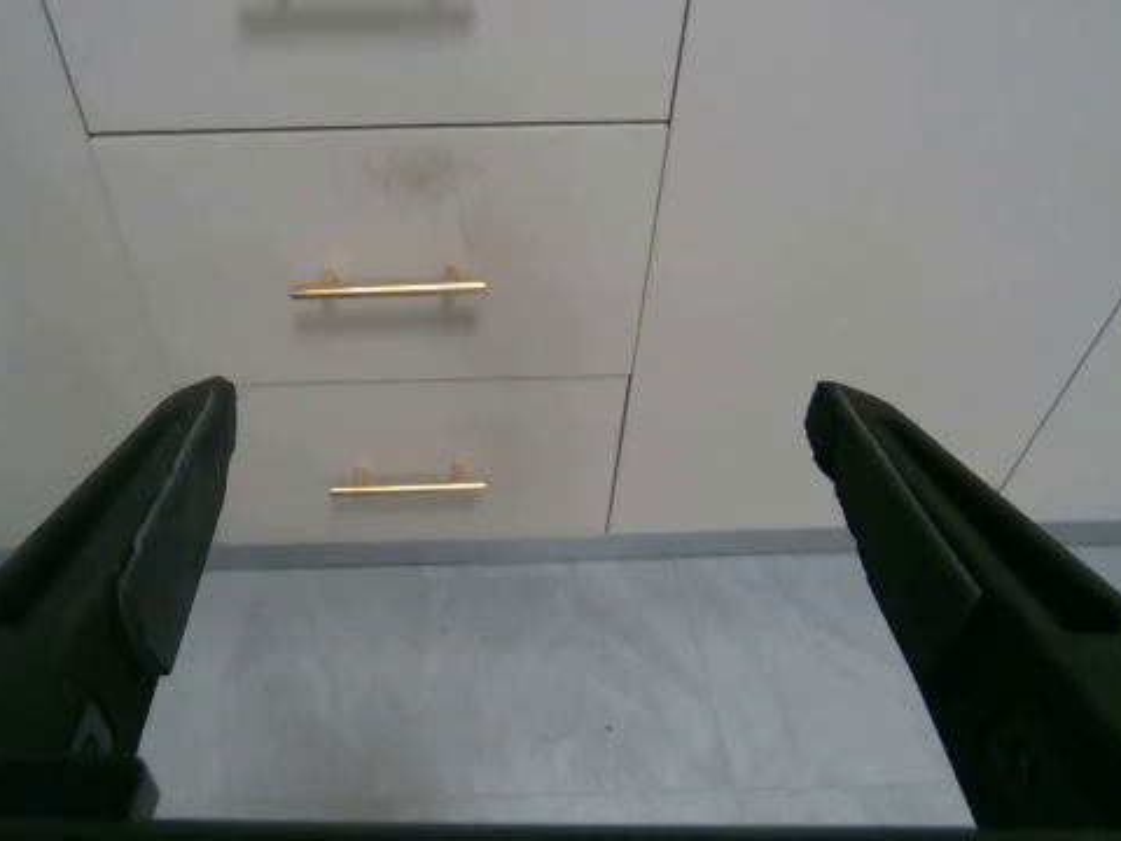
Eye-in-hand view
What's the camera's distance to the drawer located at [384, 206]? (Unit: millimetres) 601 mm, roughly.
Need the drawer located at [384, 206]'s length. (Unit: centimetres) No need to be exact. 42 cm end to end.
